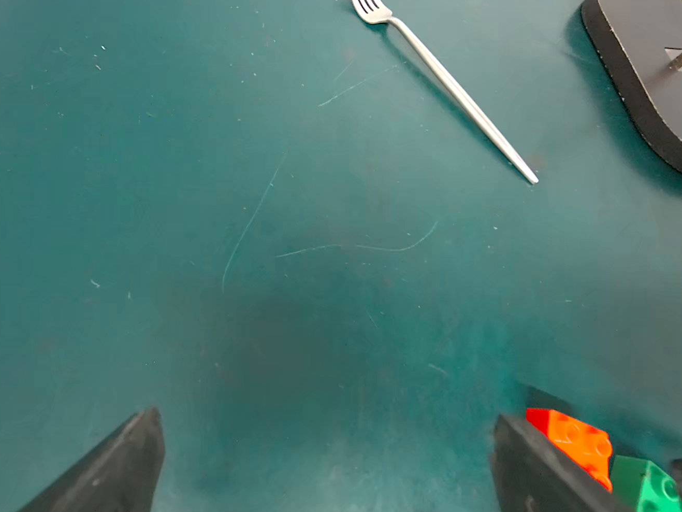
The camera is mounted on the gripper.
From the lens, point (272, 495) is about 16.2 centimetres away.
Relative to the camera, point (243, 245) sits at a depth of 20.0 centimetres.
From the viewpoint of this photo, point (209, 170) is 21.1 centimetres away.
Along the camera's viewing axis, point (178, 134) is 21.5 centimetres out.
The camera sees point (362, 290) at a depth of 20.4 centimetres.
In this image, the depth of point (298, 392) is roughly 17.9 centimetres.
Measured from the camera, point (251, 230) is 20.3 centimetres away.
